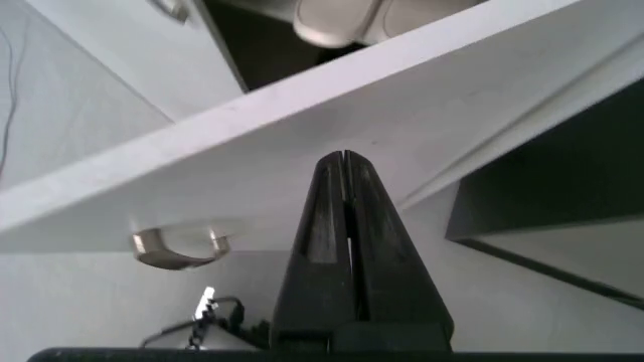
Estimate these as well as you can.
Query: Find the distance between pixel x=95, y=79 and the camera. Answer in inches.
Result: 36.7 in
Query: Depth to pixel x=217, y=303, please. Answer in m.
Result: 0.927 m
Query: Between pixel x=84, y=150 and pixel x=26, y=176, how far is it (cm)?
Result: 16.8 cm
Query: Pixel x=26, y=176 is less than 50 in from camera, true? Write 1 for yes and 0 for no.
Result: 1
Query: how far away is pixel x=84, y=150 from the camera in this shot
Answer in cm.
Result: 90.1 cm
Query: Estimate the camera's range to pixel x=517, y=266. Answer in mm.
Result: 975 mm
